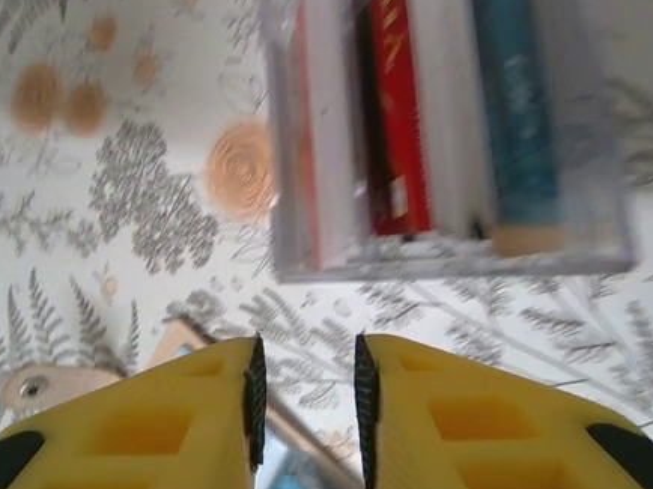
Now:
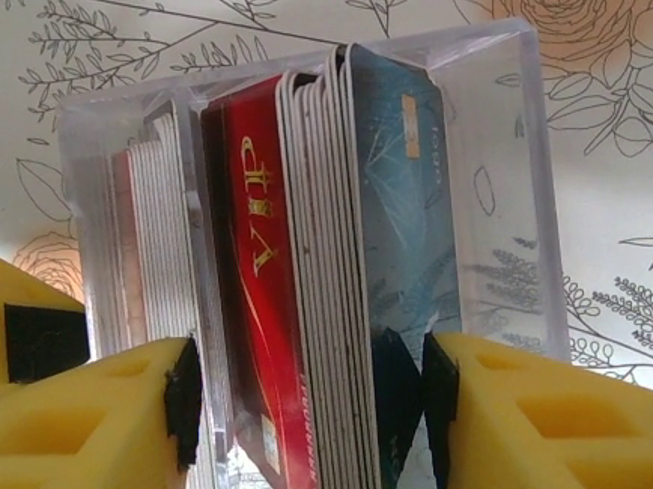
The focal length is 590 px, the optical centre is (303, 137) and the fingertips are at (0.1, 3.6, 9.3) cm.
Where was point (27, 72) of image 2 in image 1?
[227, 14]
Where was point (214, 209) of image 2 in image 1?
[359, 38]
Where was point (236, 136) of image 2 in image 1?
out of view
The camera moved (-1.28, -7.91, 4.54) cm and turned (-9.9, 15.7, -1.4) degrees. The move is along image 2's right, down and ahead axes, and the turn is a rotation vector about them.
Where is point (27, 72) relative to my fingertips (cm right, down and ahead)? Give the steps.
Same point in image 1: (227, 14)
Lens distortion: small
With the camera's turn undone = (227, 14) rotated by (9.9, -15.7, 1.4) degrees = (47, -117)
Shift in y = -117 - 72 = -189 px
Pixels from centre = -117 - 137 = -254 px
Depth = (focal length * move down - pixels from centre * move ahead) / shift = (590 * (-7.91) - (-254) * 4.54) / (-189) = (-4666.9 - (-1153.16)) / (-189) = -3513.74 / (-189) = 18.6 cm
Right of the camera = (x - centre x) * depth / focal length = (27 - 303) * 18.6 / 590 = -8.7 cm
Down from the camera = (y - centre y) * depth / focal length = (72 - 137) * 18.6 / 590 = -2.0 cm
From the fingertips = (right, down, depth) - fingertips = (-8.7, -2.0, 18.6) - (0.1, 3.6, 9.3) = (-8.8, -5.6, 9.3) cm
Would closing now pinch that exact spot? no
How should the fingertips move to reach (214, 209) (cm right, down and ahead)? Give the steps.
Same point in image 1: (359, 38)
Lens distortion: small
With the camera's turn undone = (359, 38) rotated by (9.9, -15.7, 1.4) degrees = (198, -74)
Shift in y = -74 - 209 = -283 px
Pixels from centre = -74 - 137 = -211 px
Depth = (focal length * move down - pixels from centre * move ahead) / shift = (590 * (-7.91) - (-211) * 4.54) / (-283) = (-4666.9 - (-957.94)) / (-283) = -3708.96 / (-283) = 13.1 cm
Right of the camera = (x - centre x) * depth / focal length = (214 - 303) * 13.1 / 590 = -2.0 cm
Down from the camera = (y - centre y) * depth / focal length = (209 - 137) * 13.1 / 590 = 1.6 cm
From the fingertips = (right, down, depth) - fingertips = (-2.0, 1.6, 13.1) - (0.1, 3.6, 9.3) = (-2.1, -2.0, 3.8) cm
Would closing now pinch that exact spot? no
